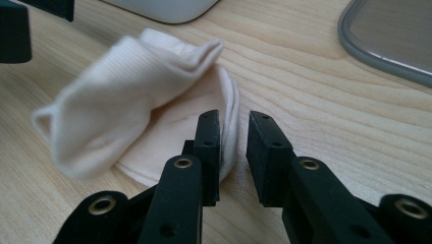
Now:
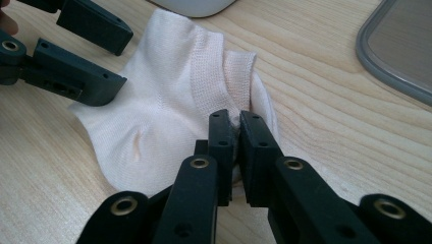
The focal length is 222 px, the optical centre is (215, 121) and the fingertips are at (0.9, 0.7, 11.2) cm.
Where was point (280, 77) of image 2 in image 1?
[261, 71]
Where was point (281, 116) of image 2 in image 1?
[262, 109]
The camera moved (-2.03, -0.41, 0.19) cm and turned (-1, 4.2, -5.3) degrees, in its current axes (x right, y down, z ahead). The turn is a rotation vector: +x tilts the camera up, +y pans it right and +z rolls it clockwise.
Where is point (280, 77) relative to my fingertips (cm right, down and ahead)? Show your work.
In image 1: (261, 71)
Lens distortion: small
With the camera's turn undone = (261, 71) rotated by (1, -4.2, 5.3) degrees = (249, 71)
Disparity in x = 249 - 280 = -31 px
Pixels from centre = 249 - 215 = 34 px
Depth = (focal length * move right - pixels from centre * move ahead) / disparity = (222 * (-2.03) - 34 * 0.19) / (-31) = (-450.66 - 6.46) / (-31) = -457.12 / (-31) = 14.7 cm
Right of the camera = (x - centre x) * depth / focal length = (280 - 215) * 14.7 / 222 = 4.3 cm
Down from the camera = (y - centre y) * depth / focal length = (77 - 121) * 14.7 / 222 = -2.9 cm
Offset = (right, down, depth) - fingertips = (4.3, -2.9, 14.7) - (0.9, 0.7, 11.2) = (3.4, -3.6, 3.5) cm
Would closing now pinch that exact spot? no
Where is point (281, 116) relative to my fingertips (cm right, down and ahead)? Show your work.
In image 1: (262, 109)
Lens distortion: small
With the camera's turn undone = (262, 109) rotated by (1, -4.2, 5.3) degrees = (246, 109)
Disparity in x = 246 - 281 = -35 px
Pixels from centre = 246 - 215 = 31 px
Depth = (focal length * move right - pixels from centre * move ahead) / disparity = (222 * (-2.03) - 31 * 0.19) / (-35) = (-450.66 - 5.89) / (-35) = -456.55 / (-35) = 13.0 cm
Right of the camera = (x - centre x) * depth / focal length = (281 - 215) * 13.0 / 222 = 3.9 cm
Down from the camera = (y - centre y) * depth / focal length = (116 - 121) * 13.0 / 222 = -0.3 cm
Offset = (right, down, depth) - fingertips = (3.9, -0.3, 13.0) - (0.9, 0.7, 11.2) = (3.0, -1.0, 1.8) cm
Would closing now pinch that exact spot? no
